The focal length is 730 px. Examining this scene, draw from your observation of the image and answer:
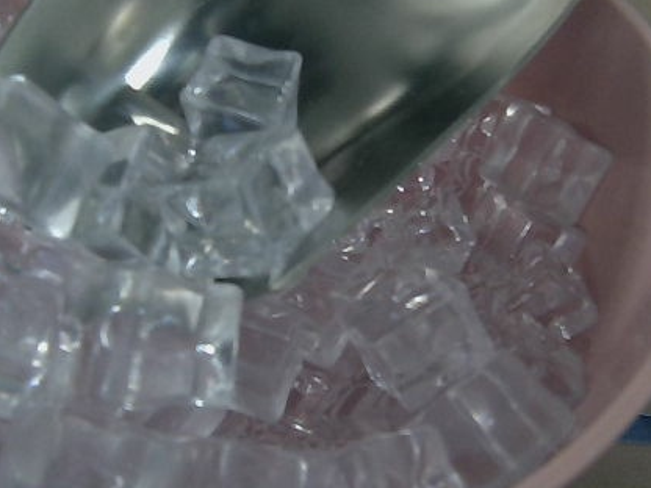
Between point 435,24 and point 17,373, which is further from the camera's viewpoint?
point 435,24

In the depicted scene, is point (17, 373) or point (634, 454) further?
point (634, 454)

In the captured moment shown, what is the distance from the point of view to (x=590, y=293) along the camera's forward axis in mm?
183

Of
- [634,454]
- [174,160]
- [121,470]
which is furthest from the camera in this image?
[634,454]

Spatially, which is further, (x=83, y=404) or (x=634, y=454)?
(x=634, y=454)

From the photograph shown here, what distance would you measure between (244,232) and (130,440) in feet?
0.15

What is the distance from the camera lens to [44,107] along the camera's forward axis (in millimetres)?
142

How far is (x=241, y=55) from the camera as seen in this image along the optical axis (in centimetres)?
16.5

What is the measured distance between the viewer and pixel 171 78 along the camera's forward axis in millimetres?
167

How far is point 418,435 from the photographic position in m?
0.14

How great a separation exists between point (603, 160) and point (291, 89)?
83 millimetres

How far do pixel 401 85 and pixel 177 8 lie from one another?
5.7cm

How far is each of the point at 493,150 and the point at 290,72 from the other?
70 mm

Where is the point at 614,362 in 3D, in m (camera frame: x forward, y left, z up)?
(0.154, -0.061, -0.025)

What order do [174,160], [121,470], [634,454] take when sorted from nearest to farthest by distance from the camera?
1. [121,470]
2. [174,160]
3. [634,454]

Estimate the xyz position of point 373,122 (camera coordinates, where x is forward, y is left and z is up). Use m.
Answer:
(0.177, -0.012, 0.030)

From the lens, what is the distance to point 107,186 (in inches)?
5.64

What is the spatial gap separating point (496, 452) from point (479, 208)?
0.283 ft

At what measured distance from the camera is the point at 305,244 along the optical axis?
0.15 metres

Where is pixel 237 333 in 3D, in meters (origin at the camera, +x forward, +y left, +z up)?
(0.149, 0.018, -0.018)

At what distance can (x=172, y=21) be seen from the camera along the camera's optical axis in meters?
0.17

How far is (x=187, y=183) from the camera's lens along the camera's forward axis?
0.478 feet

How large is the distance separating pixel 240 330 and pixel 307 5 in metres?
0.09
